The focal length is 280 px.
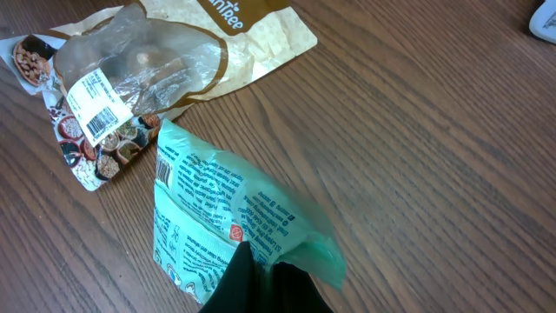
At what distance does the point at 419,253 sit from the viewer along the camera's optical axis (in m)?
0.200

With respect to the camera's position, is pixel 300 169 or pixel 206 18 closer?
pixel 300 169

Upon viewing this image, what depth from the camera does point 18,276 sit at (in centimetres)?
22.4

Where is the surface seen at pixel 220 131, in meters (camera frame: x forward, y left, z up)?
(0.237, 0.046, 0.020)

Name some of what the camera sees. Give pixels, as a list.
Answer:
- green packet (228, 209)

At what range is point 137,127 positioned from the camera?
0.715 ft

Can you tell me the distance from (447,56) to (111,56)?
10.83 inches

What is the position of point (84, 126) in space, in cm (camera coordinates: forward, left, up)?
(21.3, 14.6, 2.2)

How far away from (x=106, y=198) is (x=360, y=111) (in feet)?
0.726

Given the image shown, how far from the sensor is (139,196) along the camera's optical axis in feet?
0.756

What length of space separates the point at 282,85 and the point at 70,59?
0.568 feet

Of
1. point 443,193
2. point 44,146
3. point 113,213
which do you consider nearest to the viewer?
point 443,193

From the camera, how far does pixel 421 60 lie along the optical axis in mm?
235

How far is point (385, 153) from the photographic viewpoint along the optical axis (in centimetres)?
21.9

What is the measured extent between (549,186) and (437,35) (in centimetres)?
14.4

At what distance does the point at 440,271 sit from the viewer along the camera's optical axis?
0.643ft

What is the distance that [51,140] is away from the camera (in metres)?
0.250

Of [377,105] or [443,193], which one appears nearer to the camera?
[443,193]
